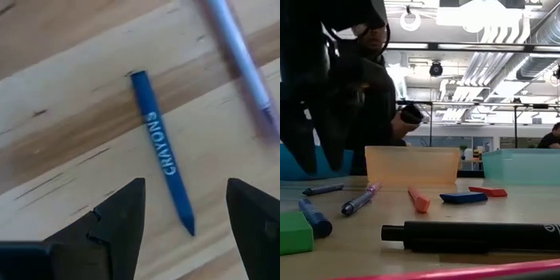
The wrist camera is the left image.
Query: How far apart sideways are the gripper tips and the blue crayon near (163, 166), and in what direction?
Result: Left by 0.5 inches.
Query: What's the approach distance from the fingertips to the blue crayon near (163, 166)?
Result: Around 0.8 inches.
